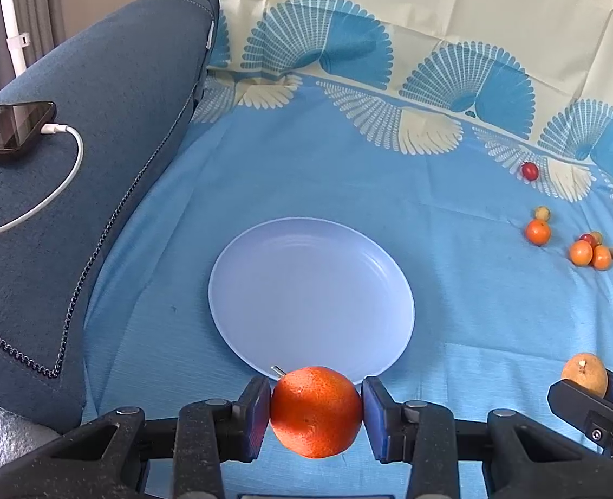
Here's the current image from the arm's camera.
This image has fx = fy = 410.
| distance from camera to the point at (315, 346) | 35.6 cm |
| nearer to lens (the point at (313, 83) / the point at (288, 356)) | The point at (288, 356) |
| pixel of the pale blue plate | (270, 305) |
